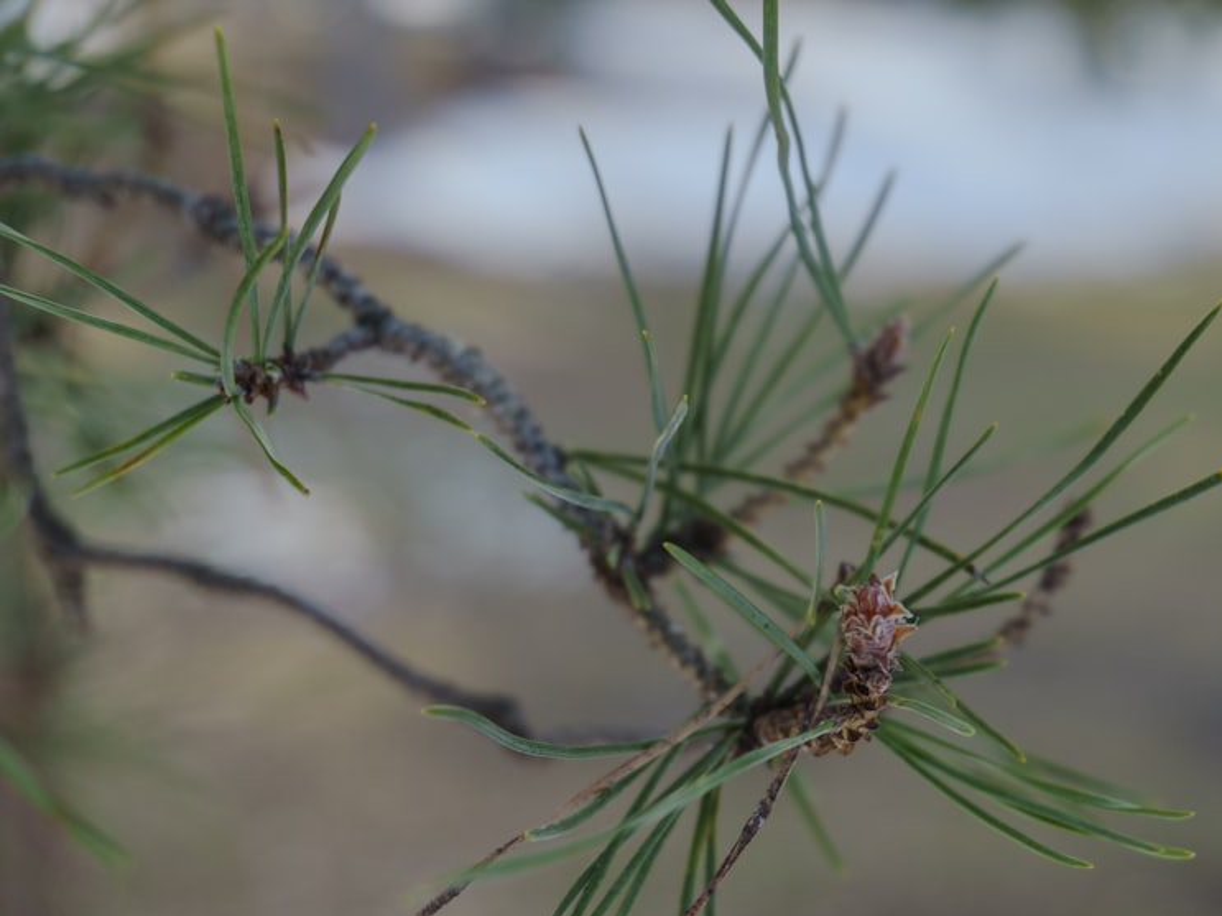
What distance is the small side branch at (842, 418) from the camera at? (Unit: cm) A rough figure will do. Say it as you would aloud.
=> twenty-three centimetres
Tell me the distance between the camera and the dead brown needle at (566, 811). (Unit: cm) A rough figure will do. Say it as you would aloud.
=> nineteen centimetres
